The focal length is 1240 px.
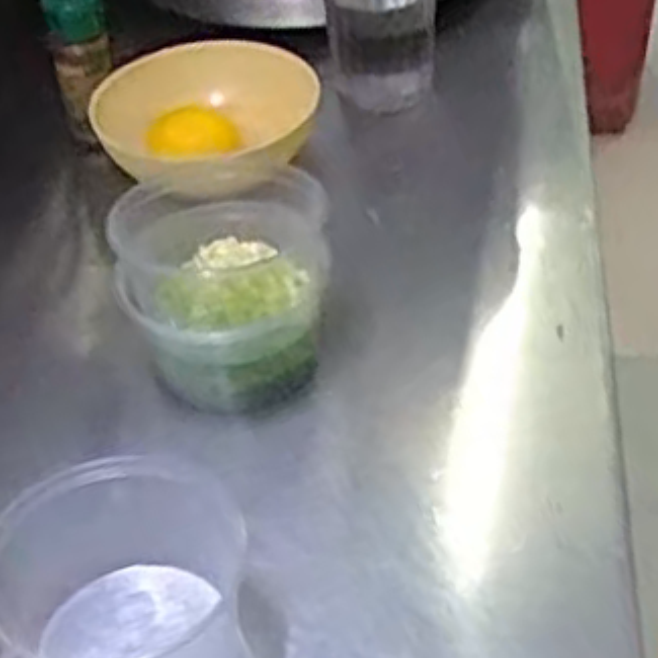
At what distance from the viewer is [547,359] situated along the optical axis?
0.719 metres

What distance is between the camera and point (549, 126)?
852 mm

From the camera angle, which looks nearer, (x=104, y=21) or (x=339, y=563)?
(x=339, y=563)

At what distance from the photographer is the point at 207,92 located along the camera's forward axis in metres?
0.831

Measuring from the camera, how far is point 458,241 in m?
0.870

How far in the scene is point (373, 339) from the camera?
868mm

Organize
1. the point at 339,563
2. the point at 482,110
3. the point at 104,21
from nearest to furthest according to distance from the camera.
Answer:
1. the point at 339,563
2. the point at 104,21
3. the point at 482,110

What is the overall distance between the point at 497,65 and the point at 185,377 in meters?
0.427

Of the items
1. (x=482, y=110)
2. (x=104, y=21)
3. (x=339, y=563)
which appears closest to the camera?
(x=339, y=563)

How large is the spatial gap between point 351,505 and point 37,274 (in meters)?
0.286

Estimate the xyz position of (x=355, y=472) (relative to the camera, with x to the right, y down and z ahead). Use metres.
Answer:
(0.013, 0.074, 0.629)

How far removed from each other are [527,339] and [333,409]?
0.136 meters

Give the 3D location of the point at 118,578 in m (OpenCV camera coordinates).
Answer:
(-0.100, 0.118, 0.579)

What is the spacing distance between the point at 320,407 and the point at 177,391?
0.256 feet

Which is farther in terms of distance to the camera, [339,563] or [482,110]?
[482,110]

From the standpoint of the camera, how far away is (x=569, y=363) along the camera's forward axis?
0.712m

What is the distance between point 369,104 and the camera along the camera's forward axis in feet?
2.857

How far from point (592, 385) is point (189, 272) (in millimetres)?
240

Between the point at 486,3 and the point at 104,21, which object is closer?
the point at 104,21

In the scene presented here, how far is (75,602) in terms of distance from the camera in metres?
0.573

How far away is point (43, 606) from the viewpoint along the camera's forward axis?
1.883 feet

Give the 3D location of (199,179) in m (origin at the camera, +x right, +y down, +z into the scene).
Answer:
(-0.073, -0.084, 0.704)

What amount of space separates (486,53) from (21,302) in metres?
0.393
